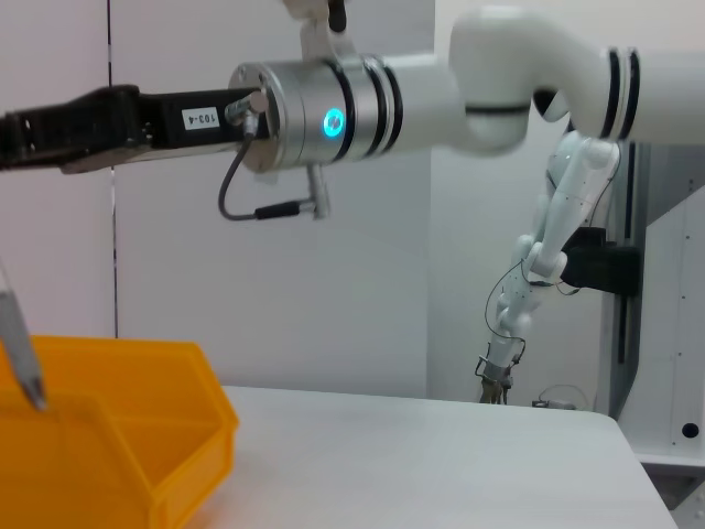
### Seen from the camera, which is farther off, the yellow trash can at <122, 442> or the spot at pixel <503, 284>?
the spot at pixel <503, 284>

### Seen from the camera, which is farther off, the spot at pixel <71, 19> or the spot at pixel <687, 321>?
the spot at pixel <687, 321>

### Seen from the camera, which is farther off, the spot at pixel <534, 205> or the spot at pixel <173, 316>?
the spot at pixel <534, 205>

